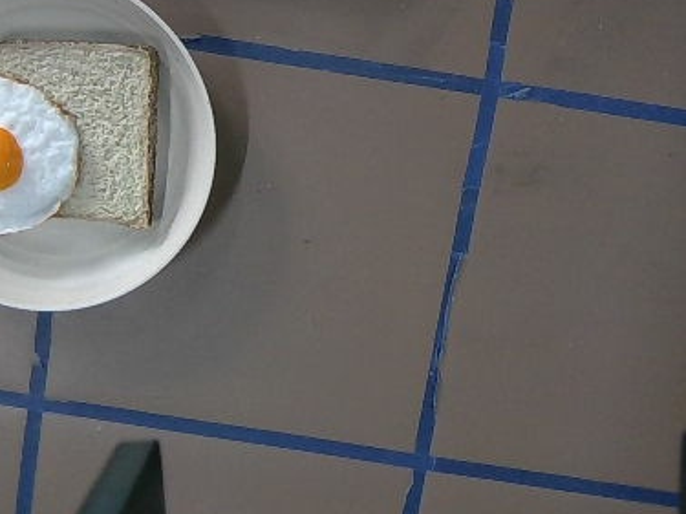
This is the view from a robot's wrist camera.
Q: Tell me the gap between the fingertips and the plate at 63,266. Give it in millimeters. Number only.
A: 402
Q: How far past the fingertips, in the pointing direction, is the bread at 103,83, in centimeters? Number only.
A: 33.5
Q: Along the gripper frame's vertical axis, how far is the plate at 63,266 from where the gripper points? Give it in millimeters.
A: down by 46
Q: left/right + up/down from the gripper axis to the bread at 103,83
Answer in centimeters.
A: left by 15.7 and up by 6.5
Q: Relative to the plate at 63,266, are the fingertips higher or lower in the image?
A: lower
